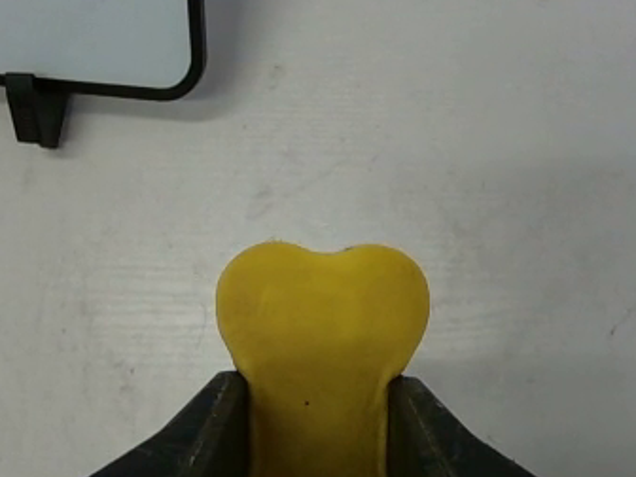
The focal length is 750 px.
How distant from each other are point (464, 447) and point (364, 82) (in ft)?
0.814

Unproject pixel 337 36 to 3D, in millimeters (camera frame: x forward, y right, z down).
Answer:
(336, 9, -89)

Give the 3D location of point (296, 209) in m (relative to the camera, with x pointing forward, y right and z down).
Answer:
(0.324, -0.009, -0.012)

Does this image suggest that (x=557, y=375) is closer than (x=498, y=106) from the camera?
Yes

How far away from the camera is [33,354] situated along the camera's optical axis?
33.5 cm

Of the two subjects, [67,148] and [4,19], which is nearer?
[4,19]

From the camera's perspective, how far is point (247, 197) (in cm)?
32.9

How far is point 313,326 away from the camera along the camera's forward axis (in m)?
0.135

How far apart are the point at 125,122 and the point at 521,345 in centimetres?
20.2

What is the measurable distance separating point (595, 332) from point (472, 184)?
0.254 ft

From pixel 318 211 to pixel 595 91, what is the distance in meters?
0.124

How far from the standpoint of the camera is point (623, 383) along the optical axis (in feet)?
0.939

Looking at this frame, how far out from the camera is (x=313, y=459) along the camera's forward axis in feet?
0.450

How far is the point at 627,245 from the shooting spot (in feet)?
0.971

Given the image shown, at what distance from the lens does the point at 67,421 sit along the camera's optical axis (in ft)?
1.068

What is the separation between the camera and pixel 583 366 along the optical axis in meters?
0.290

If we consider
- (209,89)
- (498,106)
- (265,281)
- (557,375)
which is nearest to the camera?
(265,281)

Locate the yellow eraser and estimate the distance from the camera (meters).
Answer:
(324, 309), 0.135 meters
